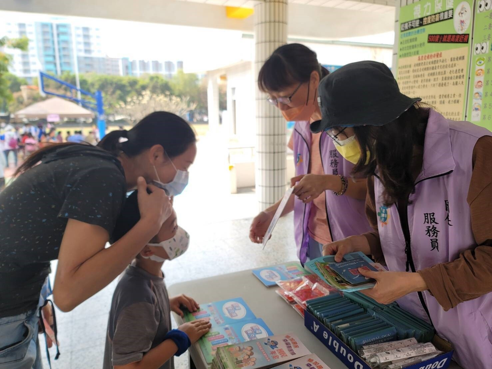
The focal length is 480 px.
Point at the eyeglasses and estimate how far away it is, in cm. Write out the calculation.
Pixel: (283, 99)
Opposite edges: (270, 103), (303, 82)
Size in pixels = √((303 − 270)² + (103 − 82)²) = 39 px
Real size ≈ 13.0 cm
Distance from the camera = focal length × real size / size in pixels = 480 × 13.0 / 39 = 160.0 cm
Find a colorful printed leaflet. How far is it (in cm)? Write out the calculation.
Pixel: (233, 335)
Opposite edges: (200, 346), (266, 324)
Size in pixels = √((266 − 200)² + (346 − 324)²) = 70 px
Real size ≈ 18.1 cm
Distance from the camera = focal length × real size / size in pixels = 480 × 18.1 / 70 = 124.1 cm
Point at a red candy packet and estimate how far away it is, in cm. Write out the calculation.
Pixel: (308, 293)
Opposite edges: (292, 296), (328, 291)
Size in pixels = √((328 − 292)² + (296 − 291)²) = 36 px
Real size ≈ 10.9 cm
Distance from the camera = focal length × real size / size in pixels = 480 × 10.9 / 36 = 145.3 cm
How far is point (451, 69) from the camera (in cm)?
211.5
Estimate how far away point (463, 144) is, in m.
1.044
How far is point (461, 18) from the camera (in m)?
2.030
